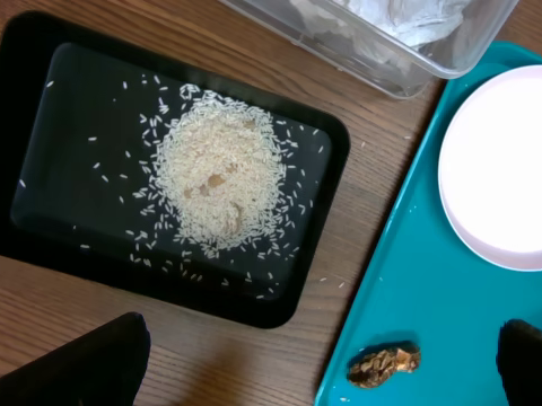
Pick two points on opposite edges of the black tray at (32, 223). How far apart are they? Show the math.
Real size ≈ 20.0 cm
Edges: (120, 286), (184, 64)
Apparent size = √((184 − 120)² + (286 − 64)²) = 231 px
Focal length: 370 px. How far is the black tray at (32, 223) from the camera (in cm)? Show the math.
Depth = focal length × real size ÷ apparent size = 370 × 20.0 ÷ 231 = 32.0 cm
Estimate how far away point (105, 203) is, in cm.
31.9
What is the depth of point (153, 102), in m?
0.312
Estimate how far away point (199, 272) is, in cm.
33.2
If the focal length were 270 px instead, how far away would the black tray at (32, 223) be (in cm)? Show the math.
Depth = focal length × real size ÷ apparent size = 270 × 20.0 ÷ 231 = 23.4 cm
